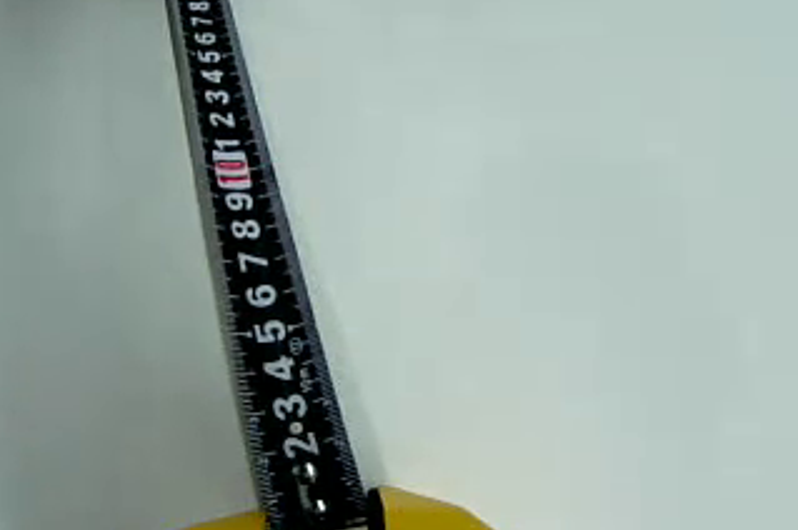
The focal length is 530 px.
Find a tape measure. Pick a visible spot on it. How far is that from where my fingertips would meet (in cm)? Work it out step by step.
Where the fingertips would meet: pixel (345, 497), depth ≈ 12.5 cm
Tape measure: pixel (301, 456), depth ≈ 11.6 cm
Forward = object depth − fingertip depth = 11.6 − 12.5 = -0.9 cm
Right of the fingertips ≈ -1.1 cm
Down from the fingertips ≈ -1.5 cm
Straight-line distance = √(forward² + right² + down²) = √((-0.9)² + (-1.1)² + (-1.5)²) = 2.1 cm
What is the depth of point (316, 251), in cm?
15.3
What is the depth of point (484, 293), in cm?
14.5
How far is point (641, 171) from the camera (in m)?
0.156
